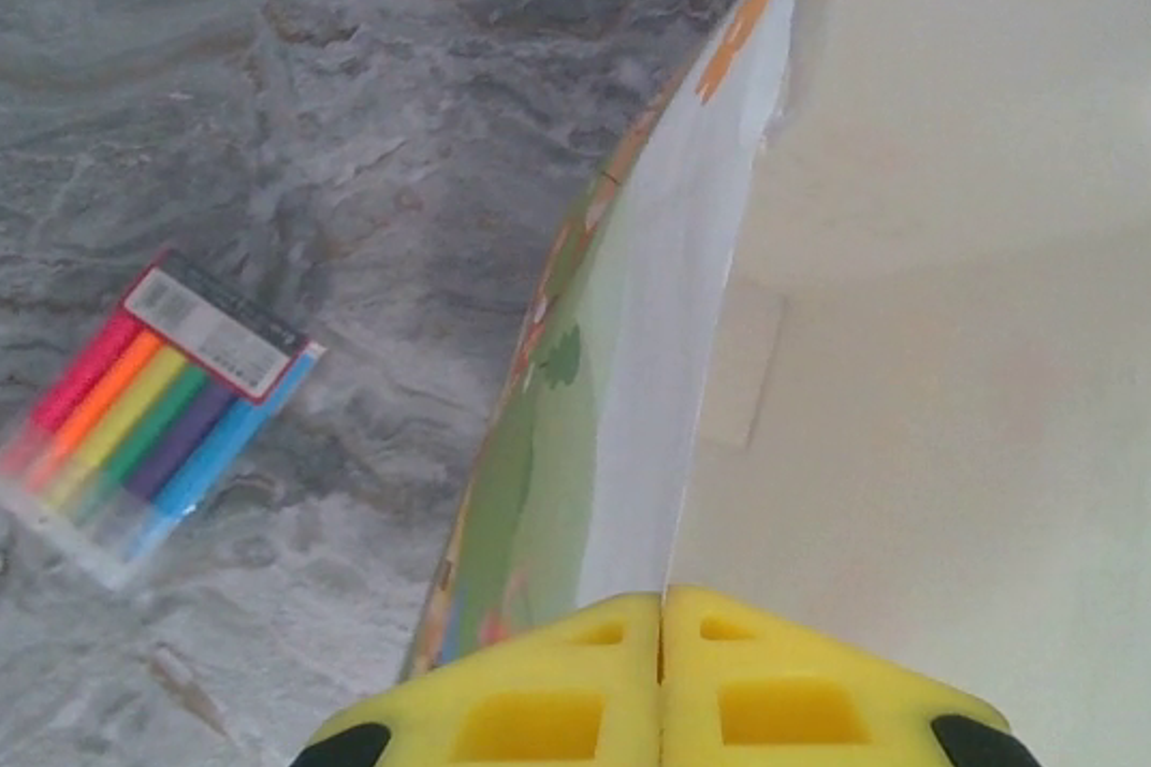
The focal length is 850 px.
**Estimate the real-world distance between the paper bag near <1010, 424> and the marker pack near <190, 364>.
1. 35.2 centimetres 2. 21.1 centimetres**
1

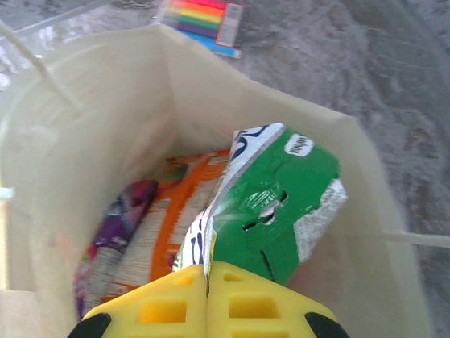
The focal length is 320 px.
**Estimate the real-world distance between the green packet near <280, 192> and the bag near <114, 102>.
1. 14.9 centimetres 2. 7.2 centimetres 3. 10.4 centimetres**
1

